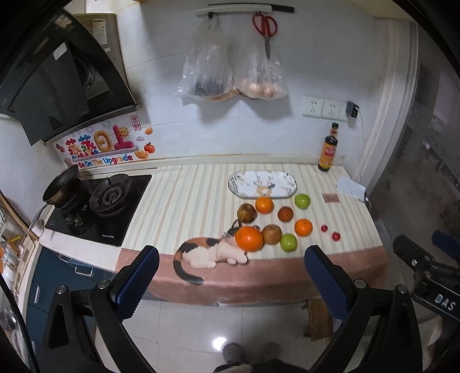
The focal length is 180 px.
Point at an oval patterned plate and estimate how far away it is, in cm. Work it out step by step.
Position in the image: (251, 183)
Edge pixels: (228, 184), (296, 184)
Apparent span = 296 - 228 = 68 px
Real span ~ 27.5 cm
Depth = focal length * real span / apparent span = 180 * 27.5 / 68 = 72.8 cm
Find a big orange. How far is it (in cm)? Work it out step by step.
Position in the image: (248, 237)
Edge pixels: (235, 238), (263, 238)
Apparent span = 263 - 235 = 28 px
Real span ~ 8.0 cm
Depth = focal length * real span / apparent span = 180 * 8.0 / 28 = 51.4 cm
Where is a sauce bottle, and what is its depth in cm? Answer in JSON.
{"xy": [331, 141], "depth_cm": 64.1}
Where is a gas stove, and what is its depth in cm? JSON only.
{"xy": [98, 214], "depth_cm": 62.8}
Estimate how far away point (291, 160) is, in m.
0.79
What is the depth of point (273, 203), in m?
0.64
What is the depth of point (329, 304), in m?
0.07
